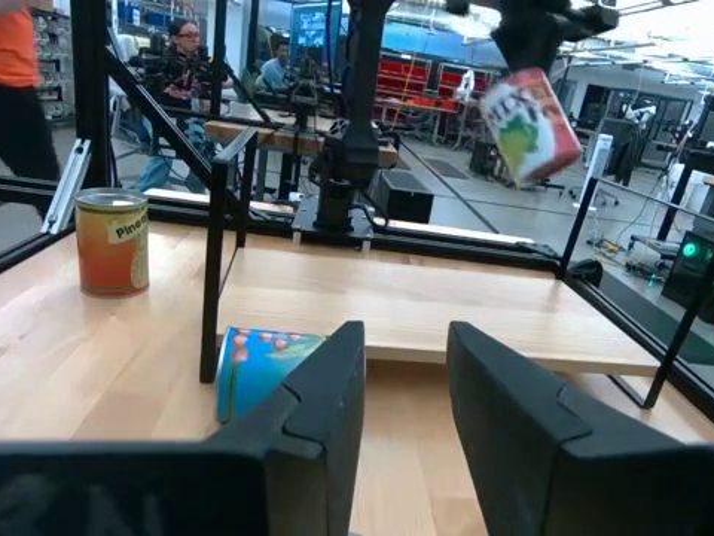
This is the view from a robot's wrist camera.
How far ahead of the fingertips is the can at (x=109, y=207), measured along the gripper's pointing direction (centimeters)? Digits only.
35.2
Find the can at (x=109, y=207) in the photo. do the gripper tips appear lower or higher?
lower
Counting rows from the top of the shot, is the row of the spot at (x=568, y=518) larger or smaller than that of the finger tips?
larger
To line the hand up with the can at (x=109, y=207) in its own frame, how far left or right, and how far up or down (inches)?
left by 10.1 and down by 1.9
